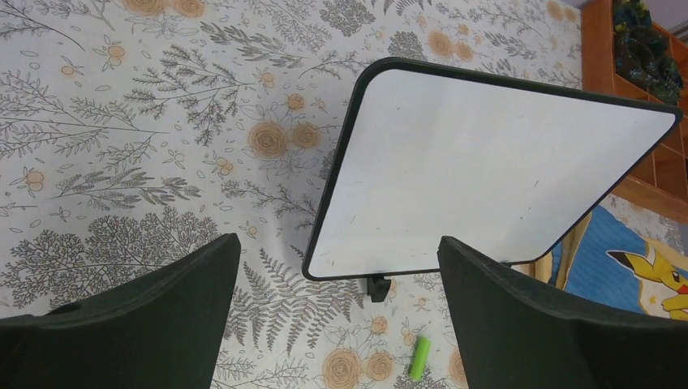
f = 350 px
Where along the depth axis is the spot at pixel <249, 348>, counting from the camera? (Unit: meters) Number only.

0.306

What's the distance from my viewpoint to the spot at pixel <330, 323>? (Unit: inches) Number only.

13.3

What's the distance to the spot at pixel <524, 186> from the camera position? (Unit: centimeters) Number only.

30.1

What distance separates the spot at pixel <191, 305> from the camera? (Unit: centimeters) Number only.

10.0

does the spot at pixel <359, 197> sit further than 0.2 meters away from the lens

yes

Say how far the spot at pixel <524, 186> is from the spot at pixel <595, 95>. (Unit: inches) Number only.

3.4

